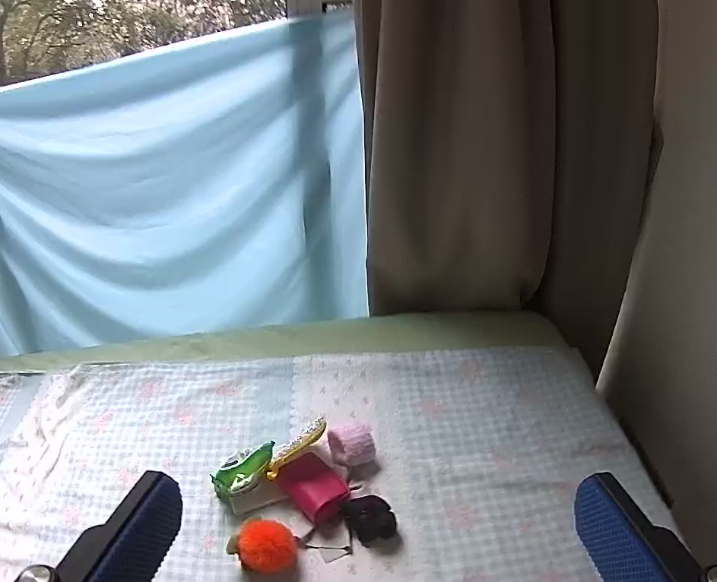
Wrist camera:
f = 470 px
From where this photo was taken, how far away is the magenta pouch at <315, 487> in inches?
22.9 in
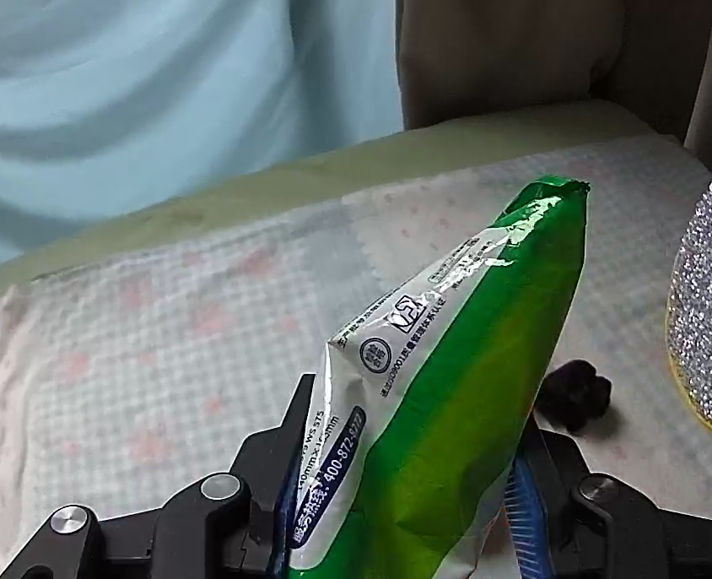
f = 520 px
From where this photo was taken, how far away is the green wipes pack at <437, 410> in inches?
3.4 in
